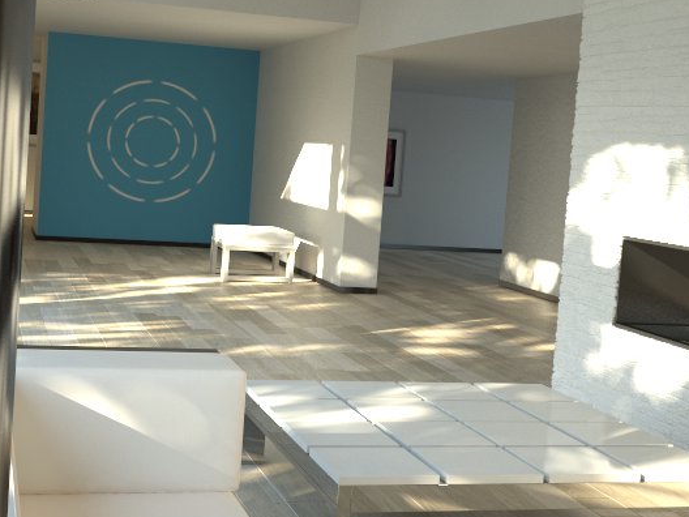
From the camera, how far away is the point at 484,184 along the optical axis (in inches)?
581

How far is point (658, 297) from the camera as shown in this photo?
5266mm

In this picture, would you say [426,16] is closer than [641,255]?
No

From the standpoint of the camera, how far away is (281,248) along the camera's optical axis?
9891mm

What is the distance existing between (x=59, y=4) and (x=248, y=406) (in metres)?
6.15

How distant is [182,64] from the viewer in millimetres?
12366

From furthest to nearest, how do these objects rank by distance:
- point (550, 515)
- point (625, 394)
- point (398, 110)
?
point (398, 110) > point (625, 394) > point (550, 515)

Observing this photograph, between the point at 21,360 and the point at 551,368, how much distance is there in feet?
15.2

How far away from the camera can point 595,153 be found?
5416 mm

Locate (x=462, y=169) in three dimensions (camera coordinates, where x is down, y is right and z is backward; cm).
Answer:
(-113, 149, -1465)

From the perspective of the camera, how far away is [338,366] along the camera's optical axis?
632 cm

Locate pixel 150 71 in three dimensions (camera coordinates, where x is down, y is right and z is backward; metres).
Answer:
(-2.01, -2.08, -12.27)

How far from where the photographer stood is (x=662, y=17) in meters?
4.92

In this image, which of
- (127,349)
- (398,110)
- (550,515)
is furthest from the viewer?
(398,110)

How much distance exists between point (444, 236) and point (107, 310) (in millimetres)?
7576

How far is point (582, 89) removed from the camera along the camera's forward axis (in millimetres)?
5543

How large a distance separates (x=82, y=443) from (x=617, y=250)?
3.24 m

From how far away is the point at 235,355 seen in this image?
6394mm

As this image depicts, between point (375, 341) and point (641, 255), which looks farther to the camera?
point (375, 341)

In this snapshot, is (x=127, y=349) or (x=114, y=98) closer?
(x=127, y=349)

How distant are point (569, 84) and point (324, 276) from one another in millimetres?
2666

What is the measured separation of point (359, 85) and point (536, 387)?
525 cm

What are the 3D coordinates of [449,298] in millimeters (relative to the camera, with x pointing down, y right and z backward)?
(331, 878, -9767)
